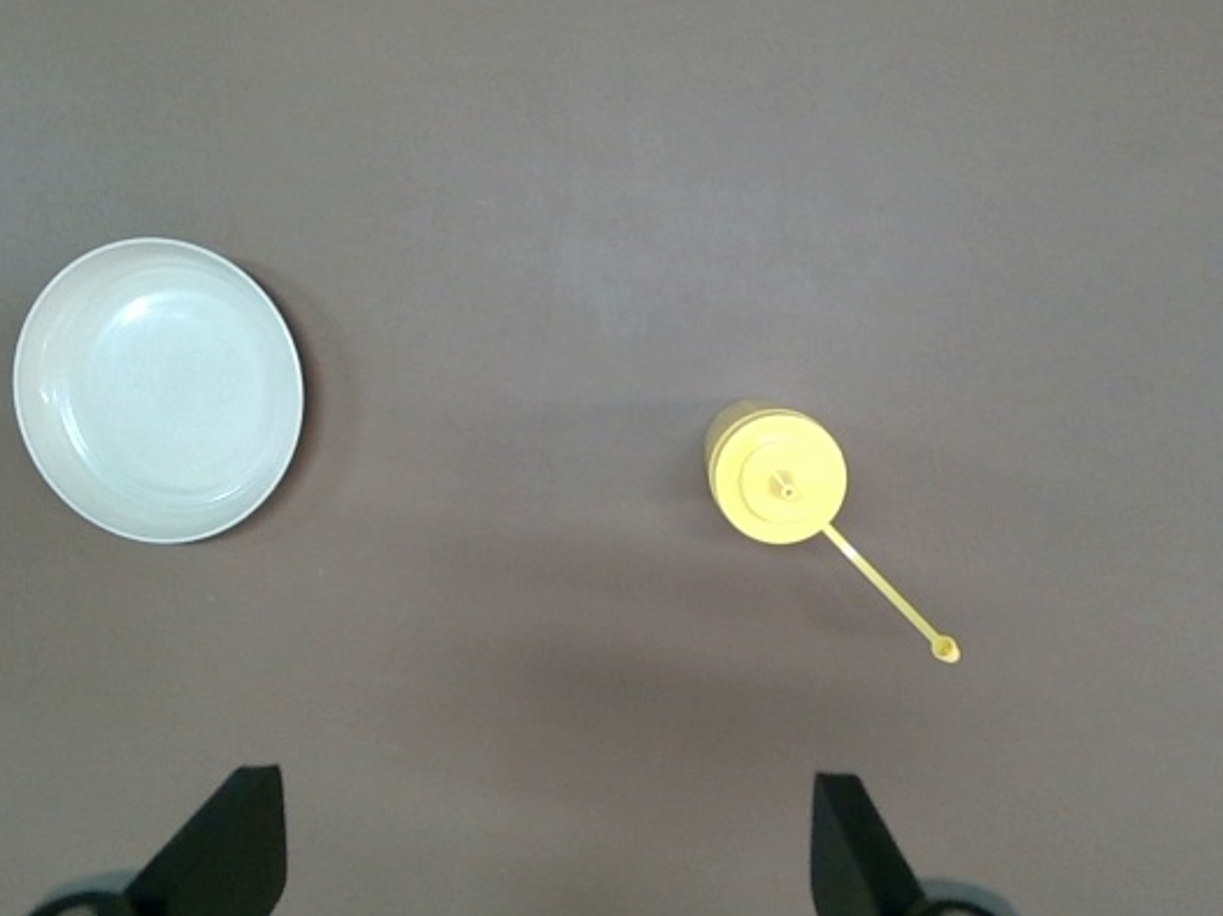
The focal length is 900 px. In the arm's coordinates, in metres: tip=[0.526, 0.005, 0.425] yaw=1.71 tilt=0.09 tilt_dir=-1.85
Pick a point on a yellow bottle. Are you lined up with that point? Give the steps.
Yellow bottle: pixel (777, 480)
Going straight down, the gripper lands at: (649, 506)
Offset right in the picture: about 0.065 m
Offset up in the picture: about 0.034 m
Picture right, in the arm's axes = (cos(yaw), sin(yaw)) = (cos(1.71), sin(1.71)) = (-0.139, 0.990)
Picture up, in the arm's axes = (-sin(yaw), cos(yaw)) = (-0.990, -0.139)
Move = offset right * picture right + offset up * picture up = 0.065 * (-0.139, 0.990) + 0.034 * (-0.990, -0.139) = (-0.043, 0.060) m
New position = tip + move = (0.526, 0.005) + (-0.043, 0.060) = (0.483, 0.065) m
Length of the move = sqrt((-0.043)^2 + 0.060^2) = 0.074 m
Lined up (within 0.02 m)? 0.074 >= 0.02, so no
